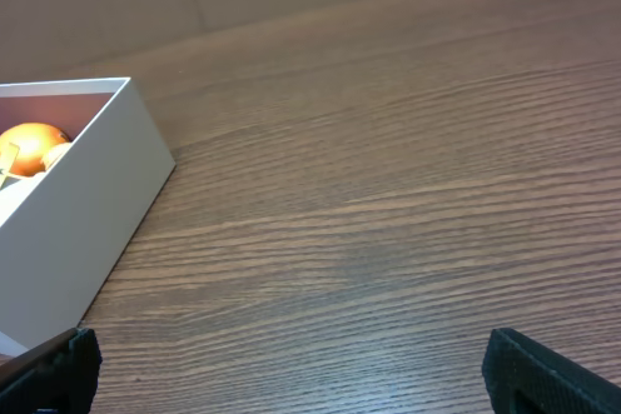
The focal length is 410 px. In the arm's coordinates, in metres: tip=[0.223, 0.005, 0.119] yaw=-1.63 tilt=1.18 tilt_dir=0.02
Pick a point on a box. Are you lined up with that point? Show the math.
Box: at (15, 298)
Where the gripper would land if lowered vertically: below the image
Offset right in the image ~ -0.171 m
Offset up in the image ~ 0.076 m
Image right, in the arm's axes = (cos(yaw), sin(yaw)) = (cos(-1.63), sin(-1.63)) = (-0.059, -0.998)
Image up, in the arm's axes = (-sin(yaw), cos(yaw)) = (0.998, -0.059)
Move = offset right * image right + offset up * image up = -0.171 * (-0.059, -0.998) + 0.076 * (0.998, -0.059) = (0.086, 0.166) m
New position = tip + move = (0.223, 0.005) + (0.086, 0.166) = (0.309, 0.171) m
Length of the move = sqrt(0.086**2 + 0.166**2) = 0.187 m
Lined up (within 0.02 m)? 0.187 >= 0.02, so no
